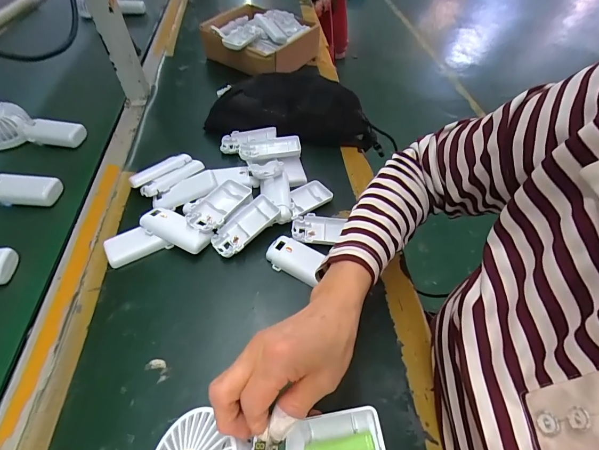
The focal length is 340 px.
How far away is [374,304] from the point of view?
0.395m

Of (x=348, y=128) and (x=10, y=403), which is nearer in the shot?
(x=10, y=403)

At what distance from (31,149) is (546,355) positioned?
0.787 meters

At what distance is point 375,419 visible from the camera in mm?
238

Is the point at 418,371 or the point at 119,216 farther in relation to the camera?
the point at 119,216

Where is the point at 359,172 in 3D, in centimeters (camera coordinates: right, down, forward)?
(10.0, -8.7, 55.6)

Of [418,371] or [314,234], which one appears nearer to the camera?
[418,371]

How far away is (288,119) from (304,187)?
0.485 feet

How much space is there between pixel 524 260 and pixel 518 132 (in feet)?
0.338

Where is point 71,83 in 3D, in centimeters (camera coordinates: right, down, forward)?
(-42.9, -26.7, 63.2)

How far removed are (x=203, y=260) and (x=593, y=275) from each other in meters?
0.378

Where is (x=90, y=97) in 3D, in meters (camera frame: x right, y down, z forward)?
(-0.408, -0.249, 0.654)

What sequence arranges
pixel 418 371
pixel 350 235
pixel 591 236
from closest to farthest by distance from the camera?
pixel 591 236 → pixel 350 235 → pixel 418 371

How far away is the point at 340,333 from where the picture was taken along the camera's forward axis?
243 millimetres

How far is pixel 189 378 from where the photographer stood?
13.26 inches

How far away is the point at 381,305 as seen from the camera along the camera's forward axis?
1.292 ft

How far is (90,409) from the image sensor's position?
0.315 meters

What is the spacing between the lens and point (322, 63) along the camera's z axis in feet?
2.845

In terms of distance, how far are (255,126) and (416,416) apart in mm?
487

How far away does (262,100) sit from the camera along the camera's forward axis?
56.9cm

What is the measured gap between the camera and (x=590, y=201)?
0.206 m

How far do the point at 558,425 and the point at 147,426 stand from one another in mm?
318

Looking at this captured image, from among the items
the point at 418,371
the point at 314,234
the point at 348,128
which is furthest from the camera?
the point at 348,128
